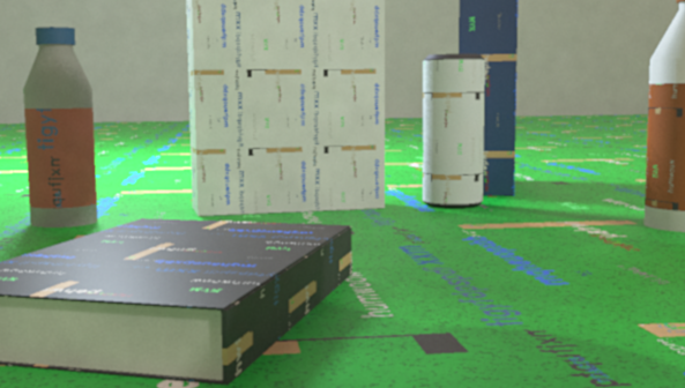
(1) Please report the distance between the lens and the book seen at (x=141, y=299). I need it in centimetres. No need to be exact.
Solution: 31 cm
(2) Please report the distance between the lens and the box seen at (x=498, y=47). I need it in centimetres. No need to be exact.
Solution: 82 cm
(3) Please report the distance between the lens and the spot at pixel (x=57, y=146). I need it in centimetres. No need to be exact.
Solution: 65 cm
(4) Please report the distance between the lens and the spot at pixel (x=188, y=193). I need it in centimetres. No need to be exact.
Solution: 87 cm
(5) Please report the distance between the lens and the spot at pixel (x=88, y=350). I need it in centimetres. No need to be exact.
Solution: 31 cm
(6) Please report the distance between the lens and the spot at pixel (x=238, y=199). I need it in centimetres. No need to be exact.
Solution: 71 cm
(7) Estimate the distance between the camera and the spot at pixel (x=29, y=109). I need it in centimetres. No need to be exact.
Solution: 65 cm
